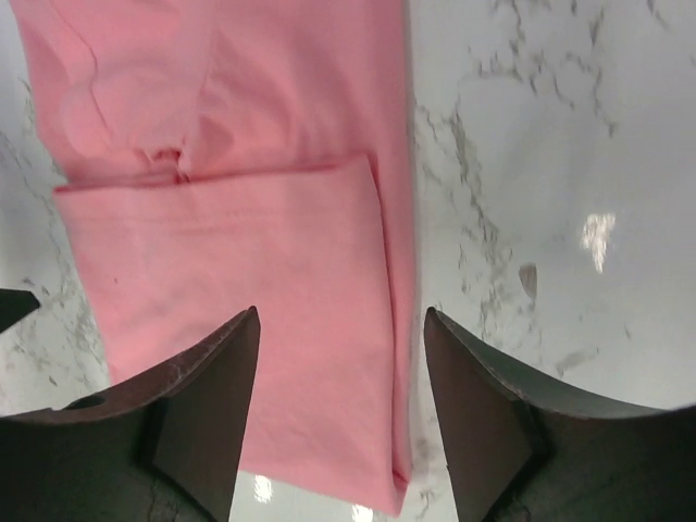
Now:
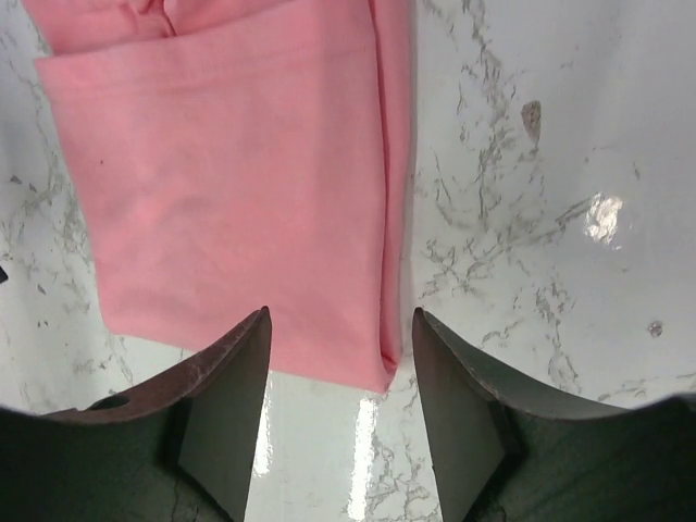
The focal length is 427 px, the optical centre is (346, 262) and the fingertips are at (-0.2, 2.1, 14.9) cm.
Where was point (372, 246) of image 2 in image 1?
[382, 383]
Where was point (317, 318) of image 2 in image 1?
[330, 442]
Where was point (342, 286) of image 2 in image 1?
[354, 415]
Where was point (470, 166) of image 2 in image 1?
[472, 314]
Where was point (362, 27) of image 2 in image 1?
[367, 195]
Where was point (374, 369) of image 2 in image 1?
[388, 495]
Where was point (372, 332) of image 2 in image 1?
[384, 460]
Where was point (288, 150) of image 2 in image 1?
[299, 292]
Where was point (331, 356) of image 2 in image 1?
[345, 479]
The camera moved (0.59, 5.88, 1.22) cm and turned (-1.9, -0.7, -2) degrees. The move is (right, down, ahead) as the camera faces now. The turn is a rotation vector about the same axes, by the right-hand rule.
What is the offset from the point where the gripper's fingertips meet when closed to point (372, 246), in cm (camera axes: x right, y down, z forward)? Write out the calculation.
In image 1: (382, 383)
Lens distortion: small
With the camera's turn undone = (382, 383) rotated by (1.9, 0.7, 2) degrees = (383, 369)
Shift in y = 369 - 246 = 123 px
Pixels from centre = 369 - 262 = 107 px
Depth = (focal length · move down - pixels from centre · move ahead) / shift = (427 · 5.88 - 107 · 1.22) / 123 = (2510.76 - 130.54) / 123 = 2380.22 / 123 = 19.4 cm
Right of the camera = (x - centre x) · depth / focal length = (372 - 346) · 19.4 / 427 = 1.2 cm
Down from the camera = (y - centre y) · depth / focal length = (246 - 262) · 19.4 / 427 = -0.7 cm
From the fingertips = (right, down, depth) - fingertips = (1.2, -0.7, 19.4) - (-0.2, 2.1, 14.9) = (1.4, -2.8, 4.5) cm
Between the fingers? no
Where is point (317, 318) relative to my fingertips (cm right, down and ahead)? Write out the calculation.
In image 1: (330, 442)
Lens distortion: small
With the camera's turn undone = (330, 442) rotated by (1.9, 0.7, 2) degrees = (329, 425)
Shift in y = 425 - 318 = 107 px
Pixels from centre = 425 - 262 = 163 px
Depth = (focal length · move down - pixels from centre · move ahead) / shift = (427 · 5.88 - 163 · 1.22) / 107 = (2510.76 - 198.86) / 107 = 2311.9 / 107 = 21.6 cm
Right of the camera = (x - centre x) · depth / focal length = (317 - 346) · 21.6 / 427 = -1.5 cm
Down from the camera = (y - centre y) · depth / focal length = (318 - 262) · 21.6 / 427 = 2.8 cm
From the fingertips = (right, down, depth) - fingertips = (-1.5, 2.8, 21.6) - (-0.2, 2.1, 14.9) = (-1.3, 0.7, 6.7) cm
Between the fingers? no
